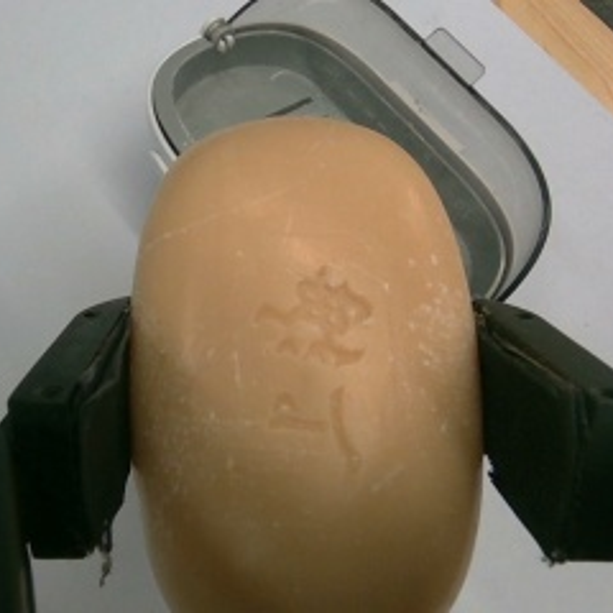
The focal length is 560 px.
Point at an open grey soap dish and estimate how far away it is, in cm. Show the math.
Position in the image: (466, 154)
Opposite edges: (184, 46), (547, 198)
Size in pixels = √((547 - 184)² + (198 - 46)²) = 394 px
Physical size ≈ 11.8 cm
Distance = focal length · physical size / size in pixels = 560 · 11.8 / 394 = 16.8 cm
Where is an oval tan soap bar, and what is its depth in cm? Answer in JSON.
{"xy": [307, 371], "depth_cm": 6.9}
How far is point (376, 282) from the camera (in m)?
0.07
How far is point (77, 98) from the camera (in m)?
0.22
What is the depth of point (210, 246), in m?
0.07
